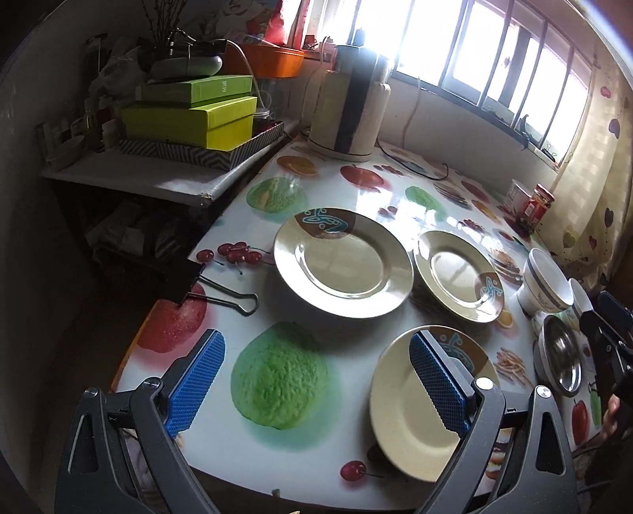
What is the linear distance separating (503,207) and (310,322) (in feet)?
2.23

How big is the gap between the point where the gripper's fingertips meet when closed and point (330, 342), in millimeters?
76

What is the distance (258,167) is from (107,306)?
72.6 centimetres

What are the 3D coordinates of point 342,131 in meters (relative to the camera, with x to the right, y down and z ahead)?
(0.047, -0.229, 0.371)

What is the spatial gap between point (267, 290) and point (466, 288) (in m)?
0.24

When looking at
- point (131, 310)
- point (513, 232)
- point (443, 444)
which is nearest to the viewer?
point (443, 444)

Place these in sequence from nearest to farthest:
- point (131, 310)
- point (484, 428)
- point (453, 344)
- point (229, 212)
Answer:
point (484, 428) → point (453, 344) → point (229, 212) → point (131, 310)

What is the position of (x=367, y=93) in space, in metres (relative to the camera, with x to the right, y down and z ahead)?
(0.094, -0.308, 0.349)

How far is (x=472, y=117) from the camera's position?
1.663 ft

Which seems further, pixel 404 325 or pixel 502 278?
pixel 502 278

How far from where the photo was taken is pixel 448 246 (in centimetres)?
30.3

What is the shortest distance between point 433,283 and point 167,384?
257mm

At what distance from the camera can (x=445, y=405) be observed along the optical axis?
68mm

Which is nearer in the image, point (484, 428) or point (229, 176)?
point (484, 428)

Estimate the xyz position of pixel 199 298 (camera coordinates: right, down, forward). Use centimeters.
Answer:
(-10.5, 3.0, 20.3)

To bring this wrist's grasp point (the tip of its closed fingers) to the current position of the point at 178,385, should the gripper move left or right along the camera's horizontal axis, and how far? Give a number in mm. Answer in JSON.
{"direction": "left", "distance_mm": 47}

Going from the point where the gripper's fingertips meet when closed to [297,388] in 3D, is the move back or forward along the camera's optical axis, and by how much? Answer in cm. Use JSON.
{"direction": "forward", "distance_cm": 3.7}

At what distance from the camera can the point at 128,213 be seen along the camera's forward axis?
0.54 metres

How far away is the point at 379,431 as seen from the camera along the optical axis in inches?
5.55

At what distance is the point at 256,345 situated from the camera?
18.6cm

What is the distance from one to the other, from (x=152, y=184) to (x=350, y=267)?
1.079ft

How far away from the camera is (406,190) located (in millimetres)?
414

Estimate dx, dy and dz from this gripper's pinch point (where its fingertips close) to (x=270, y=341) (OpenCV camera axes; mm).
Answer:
(-36, 28, 60)

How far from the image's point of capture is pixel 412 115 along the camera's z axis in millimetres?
563

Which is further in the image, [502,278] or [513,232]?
[513,232]

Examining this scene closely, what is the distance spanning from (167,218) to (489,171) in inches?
38.93

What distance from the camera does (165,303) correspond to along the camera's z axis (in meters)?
0.19
